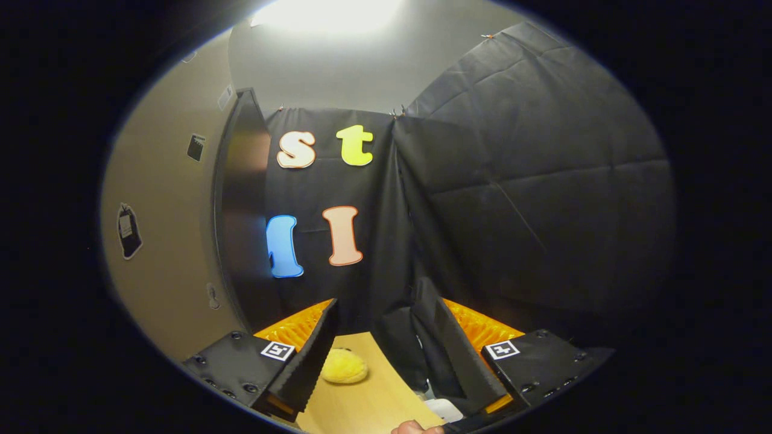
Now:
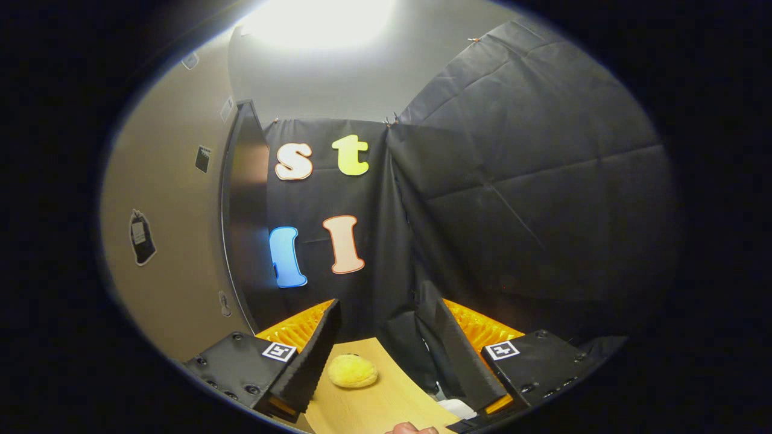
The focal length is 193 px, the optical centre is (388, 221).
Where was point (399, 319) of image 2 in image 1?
[394, 314]
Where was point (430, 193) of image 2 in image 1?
[434, 188]
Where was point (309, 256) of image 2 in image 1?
[306, 246]
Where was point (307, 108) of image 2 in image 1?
[313, 97]
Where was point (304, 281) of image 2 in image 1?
[300, 271]
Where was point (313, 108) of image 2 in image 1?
[319, 97]
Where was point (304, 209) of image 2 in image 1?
[304, 198]
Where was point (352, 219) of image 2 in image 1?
[353, 210]
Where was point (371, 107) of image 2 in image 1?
[378, 98]
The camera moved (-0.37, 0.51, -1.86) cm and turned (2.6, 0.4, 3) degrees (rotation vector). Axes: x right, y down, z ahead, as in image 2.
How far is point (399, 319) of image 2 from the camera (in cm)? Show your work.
Match in image 1: (394, 314)
Lens distortion: too large to triangulate
Depth ≈ 90.3 cm
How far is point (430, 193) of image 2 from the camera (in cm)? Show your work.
Match in image 1: (434, 188)
Lens distortion: small
Without the rotation = (434, 188) rotated by (-2.6, -0.4, -3) degrees = (431, 195)
Disparity in y = 195 − 193 = 2 px, too small to triangulate
Depth ≈ 73.7 cm
